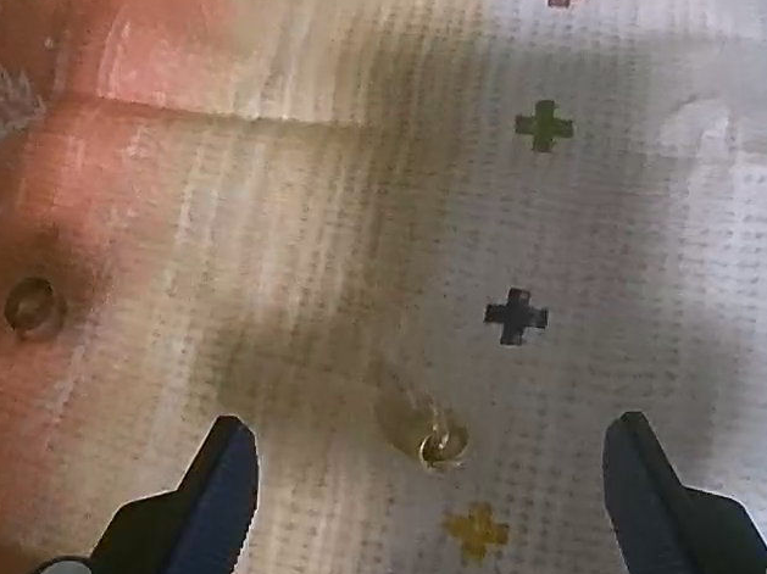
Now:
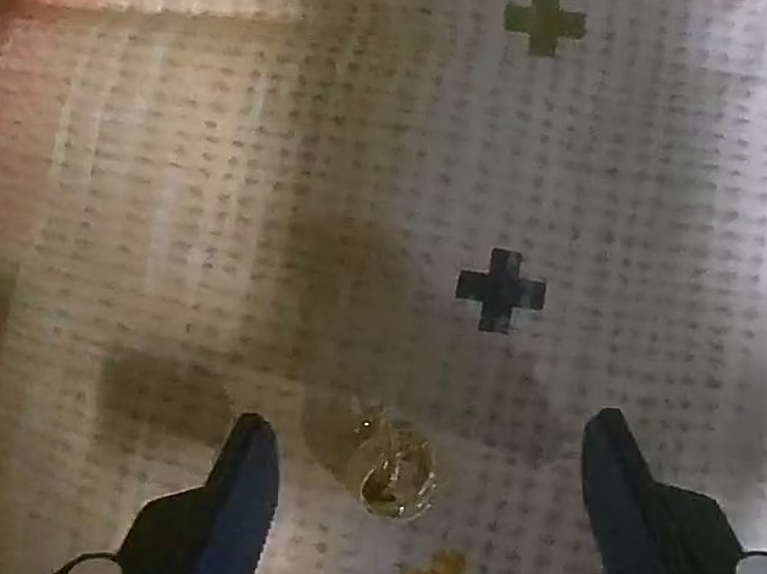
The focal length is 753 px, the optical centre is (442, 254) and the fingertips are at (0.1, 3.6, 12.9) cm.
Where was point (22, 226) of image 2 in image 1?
[154, 275]
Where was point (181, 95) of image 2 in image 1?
[280, 180]
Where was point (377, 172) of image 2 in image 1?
[424, 238]
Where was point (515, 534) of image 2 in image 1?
[528, 487]
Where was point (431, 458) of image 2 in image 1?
[467, 433]
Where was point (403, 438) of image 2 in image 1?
[447, 420]
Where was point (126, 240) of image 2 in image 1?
[239, 285]
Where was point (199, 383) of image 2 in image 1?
[299, 386]
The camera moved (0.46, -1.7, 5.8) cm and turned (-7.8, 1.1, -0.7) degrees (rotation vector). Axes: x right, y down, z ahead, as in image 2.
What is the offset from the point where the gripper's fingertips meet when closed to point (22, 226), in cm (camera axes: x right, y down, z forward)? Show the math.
Match in image 1: (154, 275)
Lens distortion: too large to triangulate
Depth by eye ≈ 14.3 cm
Right of the camera ≈ -9.0 cm
Down from the camera ≈ -0.6 cm
From the fingertips = (right, down, depth) - fingertips = (-9.0, -0.6, 14.3) - (0.1, 3.6, 12.9) = (-9.1, -4.2, 1.4) cm
Between the fingers? no
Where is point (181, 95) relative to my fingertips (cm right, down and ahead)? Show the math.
Match in image 1: (280, 180)
Lens distortion: too large to triangulate
Depth by eye ≈ 14.9 cm
Right of the camera ≈ -5.5 cm
Down from the camera ≈ -3.3 cm
From the fingertips = (right, down, depth) - fingertips = (-5.5, -3.3, 14.9) - (0.1, 3.6, 12.9) = (-5.6, -6.9, 2.0) cm
Between the fingers? no
